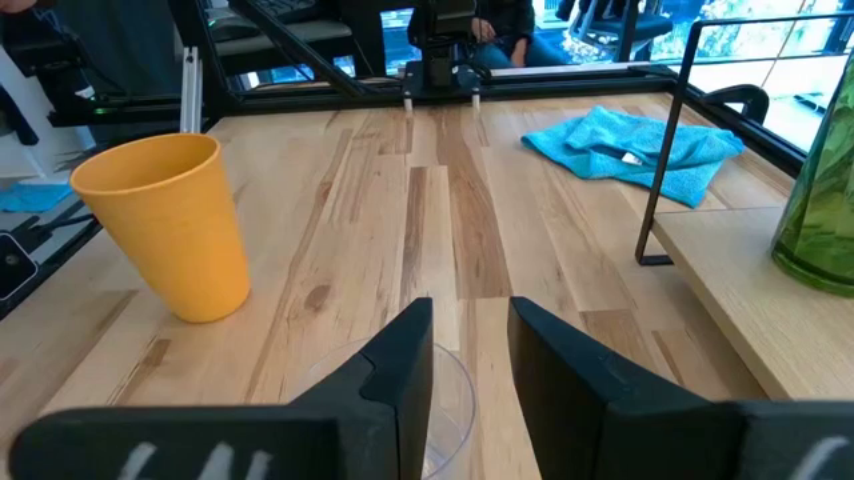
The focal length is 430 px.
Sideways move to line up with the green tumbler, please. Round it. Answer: My estimate is 22 cm right.
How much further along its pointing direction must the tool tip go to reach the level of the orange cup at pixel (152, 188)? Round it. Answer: 14 cm from the fingertips.
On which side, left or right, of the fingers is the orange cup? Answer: I'd say left.
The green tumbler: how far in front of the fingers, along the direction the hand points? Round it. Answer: 15 cm in the pointing direction.
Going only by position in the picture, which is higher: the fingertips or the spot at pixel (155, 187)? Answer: The spot at pixel (155, 187) is higher in the picture.
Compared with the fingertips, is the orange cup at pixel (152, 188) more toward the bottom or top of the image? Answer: The orange cup at pixel (152, 188) is nearer the top of the image than the fingertips.
